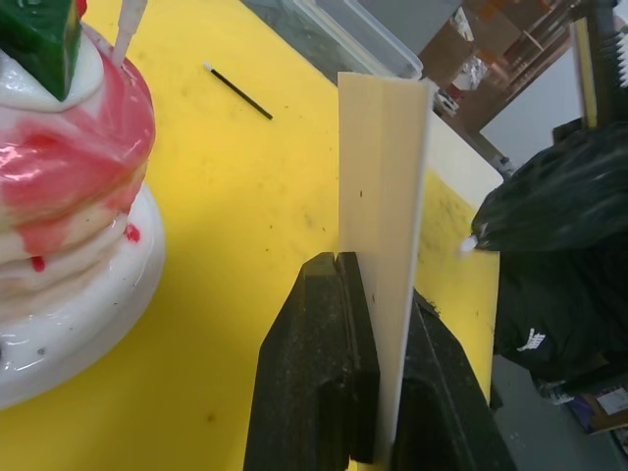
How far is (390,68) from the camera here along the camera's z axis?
1.599 feet

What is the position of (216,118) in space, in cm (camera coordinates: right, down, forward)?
(-6.1, -7.3, 23.8)

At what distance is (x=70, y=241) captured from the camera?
99mm

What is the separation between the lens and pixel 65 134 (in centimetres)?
8.5

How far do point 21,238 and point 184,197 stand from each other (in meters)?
0.102

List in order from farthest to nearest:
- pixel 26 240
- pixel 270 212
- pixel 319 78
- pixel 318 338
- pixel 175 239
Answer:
pixel 319 78 > pixel 270 212 > pixel 175 239 > pixel 26 240 > pixel 318 338

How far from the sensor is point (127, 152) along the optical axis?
0.334ft

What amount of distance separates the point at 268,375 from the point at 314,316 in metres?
0.012

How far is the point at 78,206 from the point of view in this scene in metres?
0.093

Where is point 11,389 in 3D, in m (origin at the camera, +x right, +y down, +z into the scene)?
(-0.079, 0.040, 0.100)

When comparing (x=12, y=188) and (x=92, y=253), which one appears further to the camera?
(x=92, y=253)

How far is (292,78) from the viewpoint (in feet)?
1.113

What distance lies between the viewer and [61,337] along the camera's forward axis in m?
0.112

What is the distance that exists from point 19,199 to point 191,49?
0.747 ft

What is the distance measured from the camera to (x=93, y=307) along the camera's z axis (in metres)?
0.122

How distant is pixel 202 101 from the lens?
9.45 inches

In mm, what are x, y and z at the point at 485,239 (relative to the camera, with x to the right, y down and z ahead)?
(51, 1, 116)

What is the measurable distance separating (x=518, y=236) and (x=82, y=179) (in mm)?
118

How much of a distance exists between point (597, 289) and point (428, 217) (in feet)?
2.903

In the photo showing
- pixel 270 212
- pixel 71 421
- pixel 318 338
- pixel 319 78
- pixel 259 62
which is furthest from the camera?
pixel 319 78

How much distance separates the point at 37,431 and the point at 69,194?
0.069m

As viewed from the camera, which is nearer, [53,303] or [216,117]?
[53,303]
